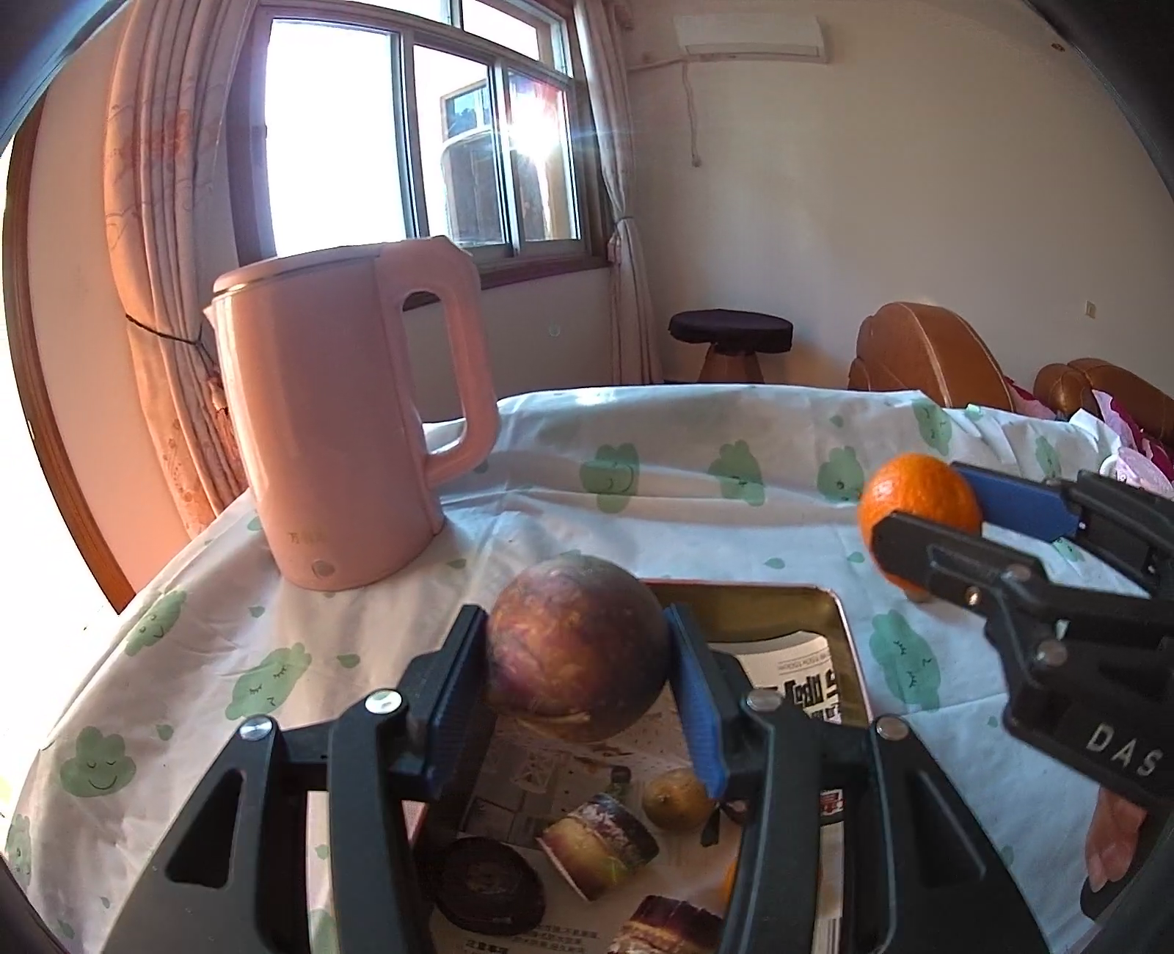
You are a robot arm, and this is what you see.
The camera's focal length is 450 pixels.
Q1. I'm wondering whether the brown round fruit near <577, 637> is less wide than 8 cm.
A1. Yes.

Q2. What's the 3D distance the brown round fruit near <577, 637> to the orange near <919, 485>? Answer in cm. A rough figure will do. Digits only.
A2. 11

